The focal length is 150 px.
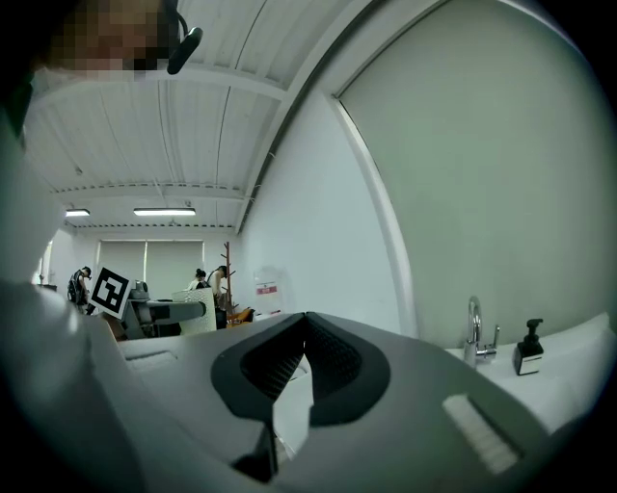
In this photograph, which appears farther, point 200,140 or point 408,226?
point 200,140

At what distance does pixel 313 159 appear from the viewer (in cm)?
96.9

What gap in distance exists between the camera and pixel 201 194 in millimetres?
2125

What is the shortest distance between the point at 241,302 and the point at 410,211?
427.3 cm

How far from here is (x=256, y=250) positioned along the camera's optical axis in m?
2.308

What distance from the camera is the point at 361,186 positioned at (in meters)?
0.644

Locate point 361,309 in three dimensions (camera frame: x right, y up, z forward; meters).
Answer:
(0.268, -0.325, 0.632)

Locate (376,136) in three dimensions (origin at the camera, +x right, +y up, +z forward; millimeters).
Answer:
(420, 619, 691)

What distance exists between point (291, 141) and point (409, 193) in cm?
122.1

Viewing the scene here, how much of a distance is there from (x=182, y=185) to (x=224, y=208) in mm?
1105

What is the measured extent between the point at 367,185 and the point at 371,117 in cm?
53.6

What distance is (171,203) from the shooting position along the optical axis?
2.278 m

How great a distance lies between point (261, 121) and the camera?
132.1cm

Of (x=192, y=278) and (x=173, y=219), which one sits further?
(x=192, y=278)

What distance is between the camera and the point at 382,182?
0.691 metres

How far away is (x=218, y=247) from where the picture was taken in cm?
388.1

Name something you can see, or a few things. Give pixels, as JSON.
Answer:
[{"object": "tap", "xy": [474, 330]}, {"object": "black pump bottle", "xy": [526, 349]}]

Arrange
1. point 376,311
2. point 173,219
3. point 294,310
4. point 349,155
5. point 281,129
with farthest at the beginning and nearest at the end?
point 173,219 → point 281,129 → point 294,310 → point 349,155 → point 376,311
